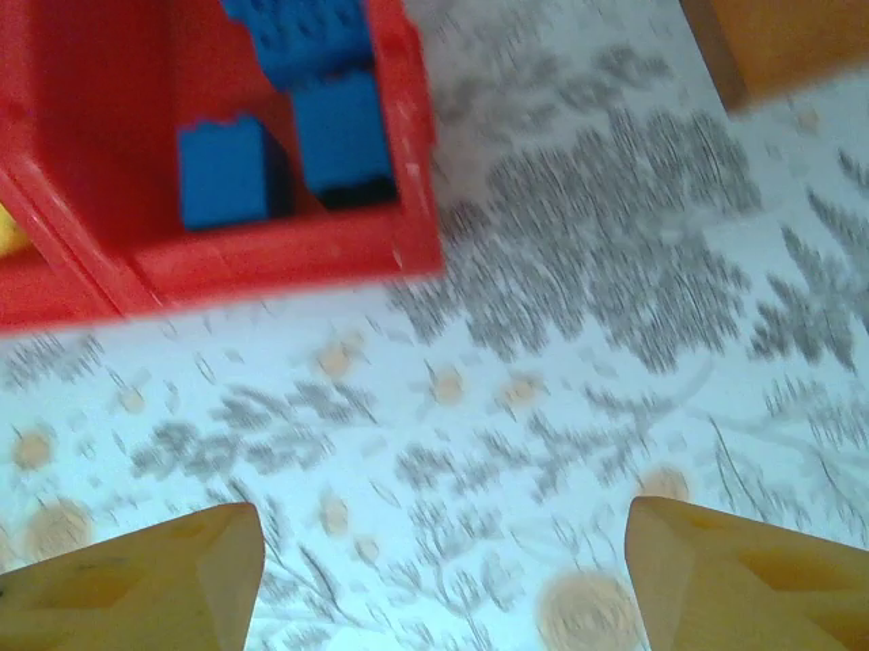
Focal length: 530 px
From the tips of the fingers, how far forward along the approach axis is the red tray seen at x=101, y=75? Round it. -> 14 centimeters forward.
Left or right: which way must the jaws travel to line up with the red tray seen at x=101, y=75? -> From what I can see, left.
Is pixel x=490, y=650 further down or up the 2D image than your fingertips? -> In the 2D image, pixel x=490, y=650 appears further down.
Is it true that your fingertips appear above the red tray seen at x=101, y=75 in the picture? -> No.
